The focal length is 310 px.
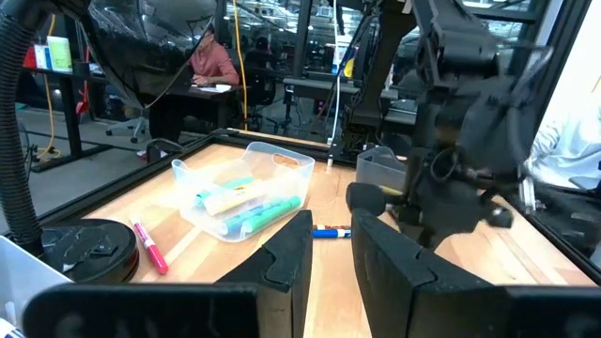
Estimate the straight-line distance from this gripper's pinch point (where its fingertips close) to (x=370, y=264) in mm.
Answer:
29

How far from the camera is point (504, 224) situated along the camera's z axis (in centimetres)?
36.7

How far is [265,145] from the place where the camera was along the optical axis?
1.992ft

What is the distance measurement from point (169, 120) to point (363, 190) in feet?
7.326

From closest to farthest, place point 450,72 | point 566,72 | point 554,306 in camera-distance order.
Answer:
point 554,306
point 450,72
point 566,72

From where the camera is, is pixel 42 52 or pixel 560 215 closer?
pixel 560 215

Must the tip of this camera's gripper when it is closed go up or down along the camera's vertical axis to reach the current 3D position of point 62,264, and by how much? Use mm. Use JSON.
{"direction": "down", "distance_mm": 71}

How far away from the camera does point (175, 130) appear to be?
2293 millimetres

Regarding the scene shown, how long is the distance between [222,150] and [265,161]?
0.713 feet

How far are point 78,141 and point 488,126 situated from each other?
10.498ft

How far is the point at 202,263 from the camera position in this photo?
363mm

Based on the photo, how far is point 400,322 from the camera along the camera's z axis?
0.065 meters

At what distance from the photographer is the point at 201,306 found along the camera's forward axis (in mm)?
35

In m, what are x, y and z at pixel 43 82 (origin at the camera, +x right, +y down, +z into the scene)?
(-2.597, -0.897, 3.012)

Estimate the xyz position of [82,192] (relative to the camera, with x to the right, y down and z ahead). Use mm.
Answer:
(-1529, 140, 2085)

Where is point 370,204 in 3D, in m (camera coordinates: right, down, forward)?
(0.080, 0.039, 0.363)

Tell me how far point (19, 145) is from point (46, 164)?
108.62 inches

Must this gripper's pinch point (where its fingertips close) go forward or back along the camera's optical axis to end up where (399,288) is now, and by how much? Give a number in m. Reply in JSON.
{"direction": "back", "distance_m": 0.045}

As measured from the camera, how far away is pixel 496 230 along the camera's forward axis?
21.00 inches

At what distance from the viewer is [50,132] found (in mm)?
2936

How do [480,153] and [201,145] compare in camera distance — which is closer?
[480,153]

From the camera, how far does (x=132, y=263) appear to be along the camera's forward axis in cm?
32.7

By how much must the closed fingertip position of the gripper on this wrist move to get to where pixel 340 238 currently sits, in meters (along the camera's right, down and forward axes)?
(0.045, 0.079, 0.342)

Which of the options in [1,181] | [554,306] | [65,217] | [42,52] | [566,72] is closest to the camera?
[554,306]

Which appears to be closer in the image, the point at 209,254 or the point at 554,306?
the point at 554,306

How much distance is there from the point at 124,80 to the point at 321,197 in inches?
15.19

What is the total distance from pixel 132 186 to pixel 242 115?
1929mm
